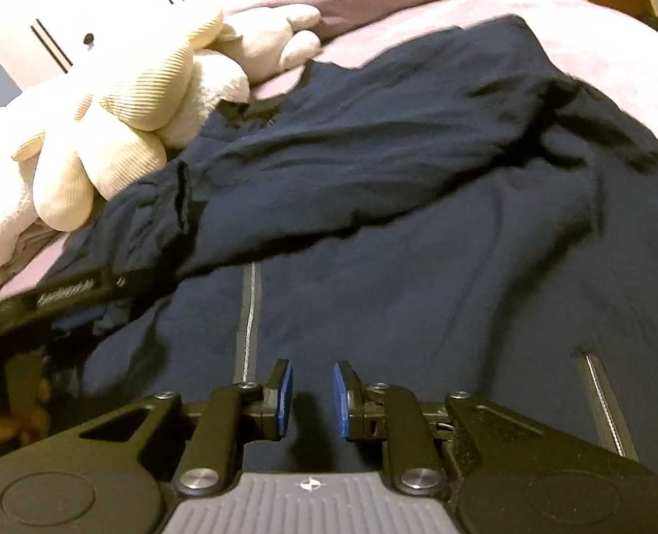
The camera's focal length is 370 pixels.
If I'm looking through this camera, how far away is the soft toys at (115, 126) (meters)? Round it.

0.47

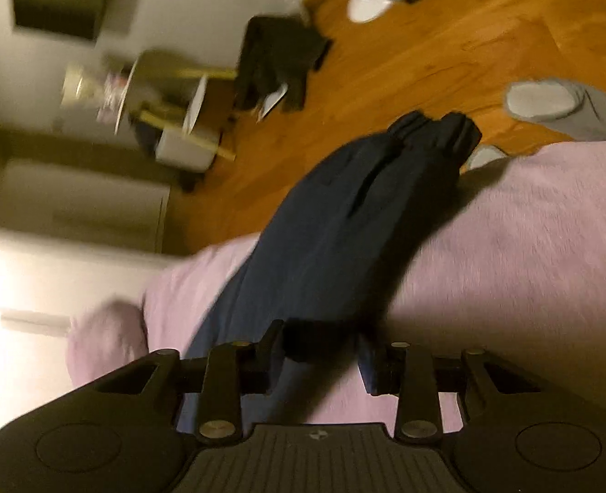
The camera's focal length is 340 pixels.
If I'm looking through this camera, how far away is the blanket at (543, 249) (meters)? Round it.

0.10

